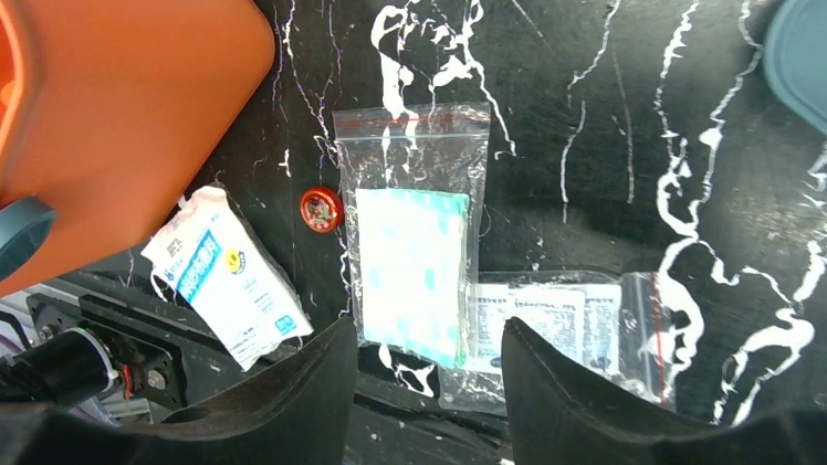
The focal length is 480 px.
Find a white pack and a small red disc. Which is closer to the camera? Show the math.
White pack: pixel (210, 264), depth ~ 30.5 cm
Small red disc: pixel (321, 203), depth ~ 26.8 cm
Comparison: 26.8 < 30.5
Answer: small red disc
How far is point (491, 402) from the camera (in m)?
0.28
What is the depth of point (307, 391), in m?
0.09
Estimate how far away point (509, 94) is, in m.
0.21
